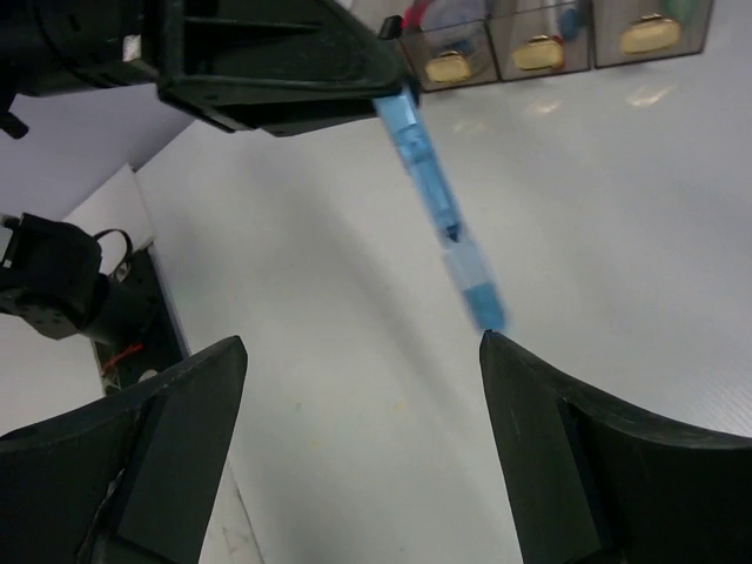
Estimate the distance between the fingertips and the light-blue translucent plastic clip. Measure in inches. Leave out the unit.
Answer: 2
